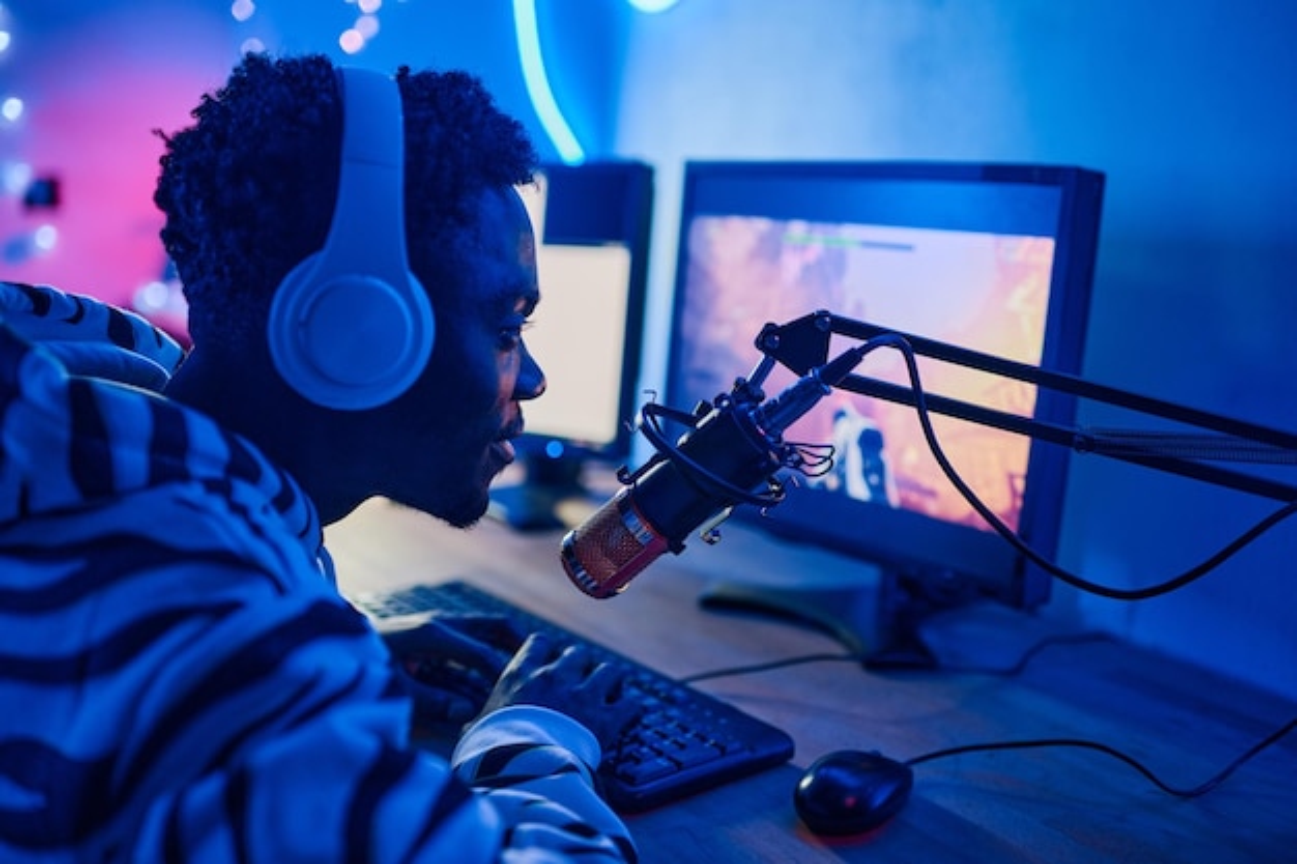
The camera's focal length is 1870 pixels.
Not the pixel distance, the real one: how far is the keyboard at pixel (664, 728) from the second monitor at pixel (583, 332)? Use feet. 2 ft
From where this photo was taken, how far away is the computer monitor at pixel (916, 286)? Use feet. 5 ft
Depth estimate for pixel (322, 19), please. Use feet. 6 ft
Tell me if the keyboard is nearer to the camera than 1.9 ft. nope
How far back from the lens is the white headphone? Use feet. 4 ft
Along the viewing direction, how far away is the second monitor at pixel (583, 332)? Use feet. 6 ft
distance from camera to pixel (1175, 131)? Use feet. 5 ft
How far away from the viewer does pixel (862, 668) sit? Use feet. 5 ft
